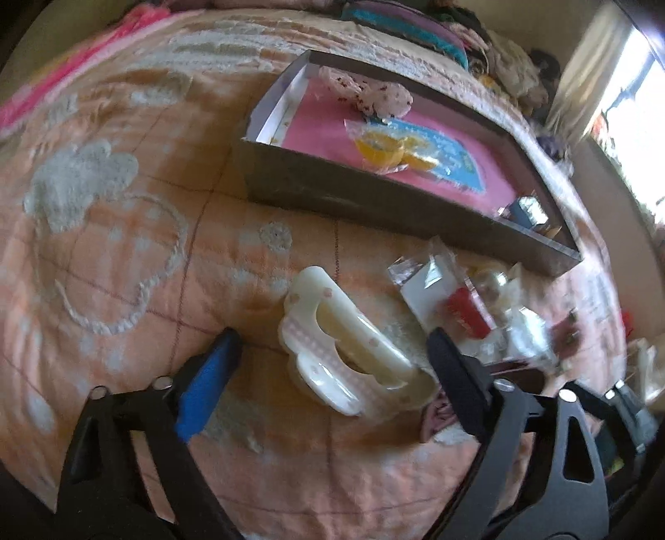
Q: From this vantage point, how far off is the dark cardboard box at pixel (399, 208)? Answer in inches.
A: About 5.2 in from the camera.
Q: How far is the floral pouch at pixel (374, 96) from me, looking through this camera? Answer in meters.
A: 0.178 m from the camera.
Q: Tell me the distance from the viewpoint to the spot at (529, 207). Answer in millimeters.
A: About 182 mm.
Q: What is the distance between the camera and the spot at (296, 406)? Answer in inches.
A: Its depth is about 3.8 in.
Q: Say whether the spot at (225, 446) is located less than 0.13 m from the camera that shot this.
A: yes
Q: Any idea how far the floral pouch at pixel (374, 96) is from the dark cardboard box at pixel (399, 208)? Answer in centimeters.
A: Roughly 11.9 cm.
